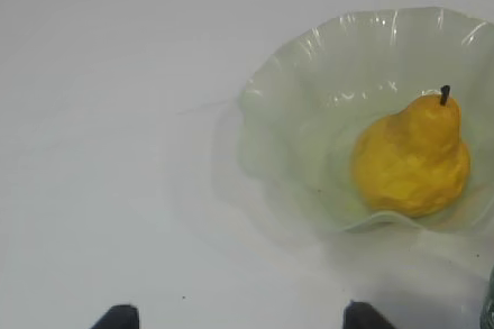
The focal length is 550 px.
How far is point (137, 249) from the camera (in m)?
0.412
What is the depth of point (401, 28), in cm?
44.3
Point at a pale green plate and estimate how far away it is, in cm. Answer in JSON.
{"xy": [356, 69], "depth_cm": 45.3}
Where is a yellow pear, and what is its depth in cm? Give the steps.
Pixel: (411, 158)
Edge pixels: (358, 189), (460, 138)
Apparent span = √((460 − 358)² + (189 − 138)²) = 114 px
Physical span ≈ 6.8 cm
Distance = focal length × physical span / apparent span = 550 × 6.8 / 114 = 32.8 cm
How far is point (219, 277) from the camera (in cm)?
38.2
